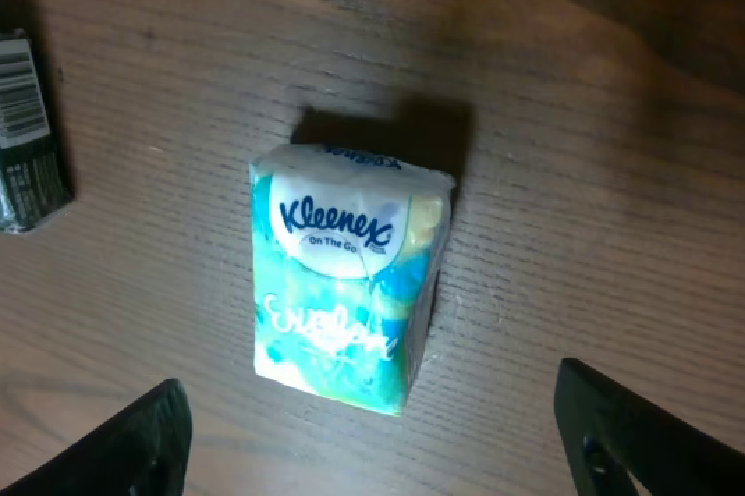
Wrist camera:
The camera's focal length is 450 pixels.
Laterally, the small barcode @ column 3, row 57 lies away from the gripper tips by 4.2 in to the left.
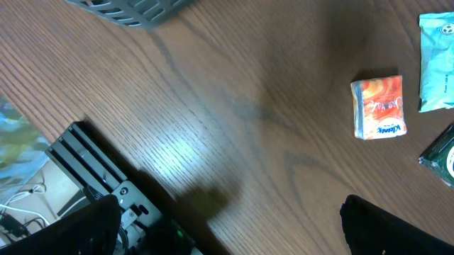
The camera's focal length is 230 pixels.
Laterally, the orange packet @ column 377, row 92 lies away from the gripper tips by 7.0 in to the right.
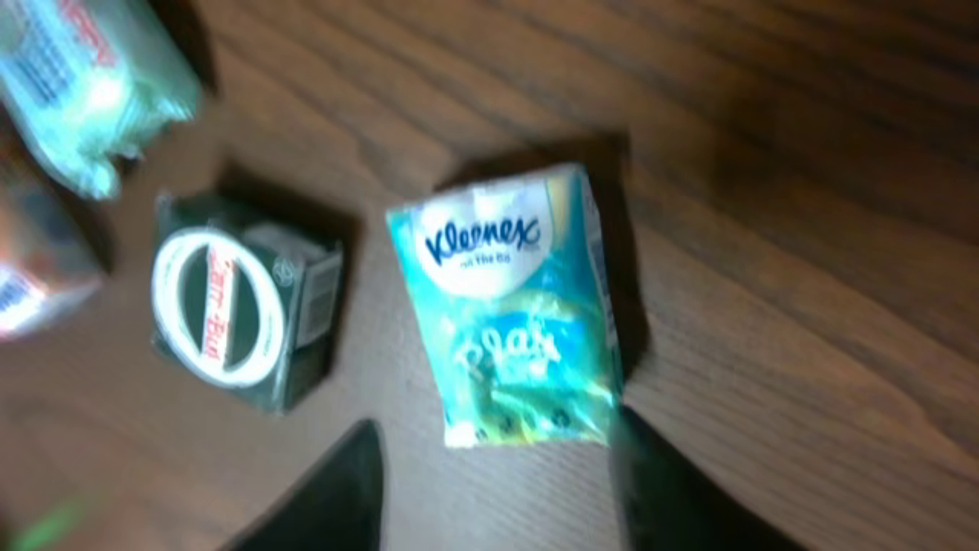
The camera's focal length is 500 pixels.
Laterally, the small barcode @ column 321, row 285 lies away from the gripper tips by 2.2 in to the left.
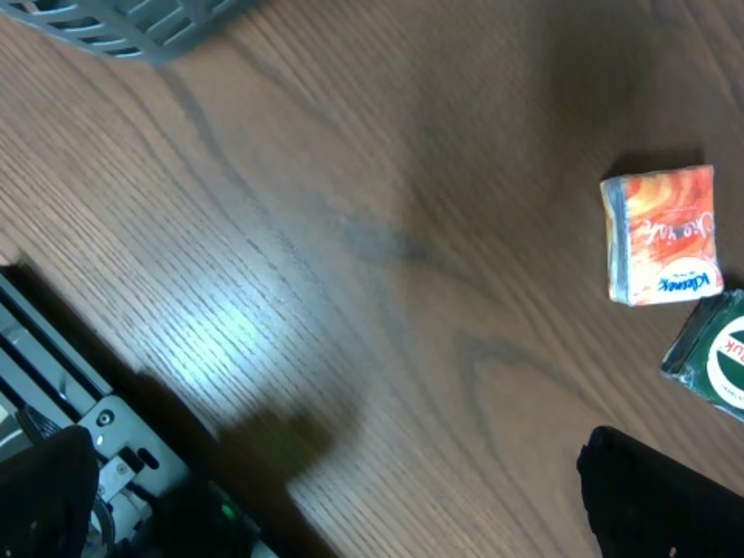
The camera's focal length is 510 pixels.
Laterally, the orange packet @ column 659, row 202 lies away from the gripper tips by 7.0 in to the right.
